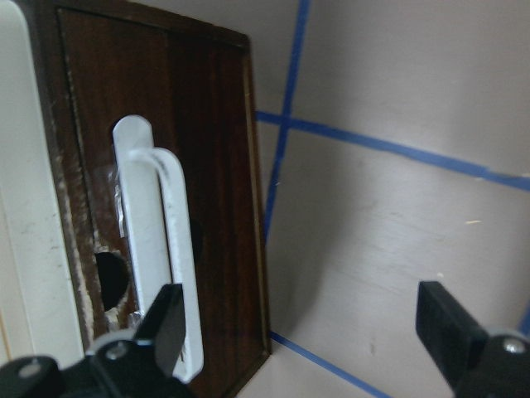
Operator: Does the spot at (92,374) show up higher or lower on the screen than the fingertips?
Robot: lower
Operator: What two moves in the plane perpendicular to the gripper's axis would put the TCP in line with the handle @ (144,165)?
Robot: 9.6 centimeters left, 4.0 centimeters up
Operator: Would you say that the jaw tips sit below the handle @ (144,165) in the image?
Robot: yes
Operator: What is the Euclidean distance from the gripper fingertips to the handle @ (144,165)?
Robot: 14.3 centimeters
